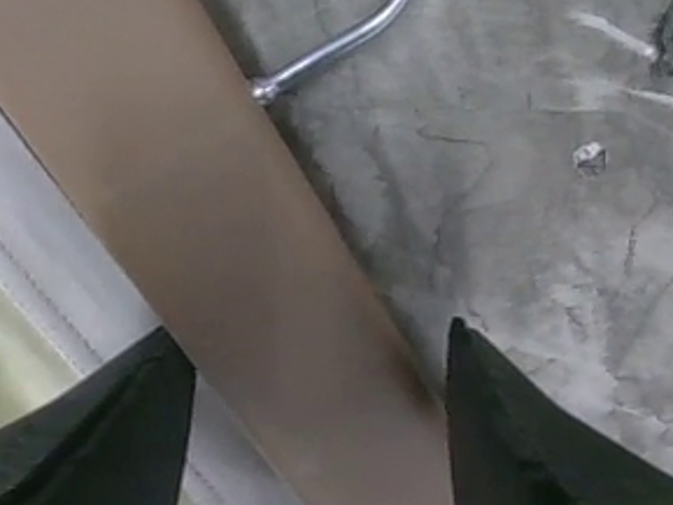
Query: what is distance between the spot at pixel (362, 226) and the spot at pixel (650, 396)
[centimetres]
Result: 6.4 centimetres
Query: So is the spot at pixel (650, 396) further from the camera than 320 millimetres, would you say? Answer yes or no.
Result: no
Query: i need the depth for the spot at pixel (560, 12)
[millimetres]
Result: 133 millimetres
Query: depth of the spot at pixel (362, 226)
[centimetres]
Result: 14.8 centimetres
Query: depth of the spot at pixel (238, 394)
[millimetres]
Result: 151 millimetres
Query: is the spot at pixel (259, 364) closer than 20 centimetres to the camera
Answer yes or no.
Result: yes
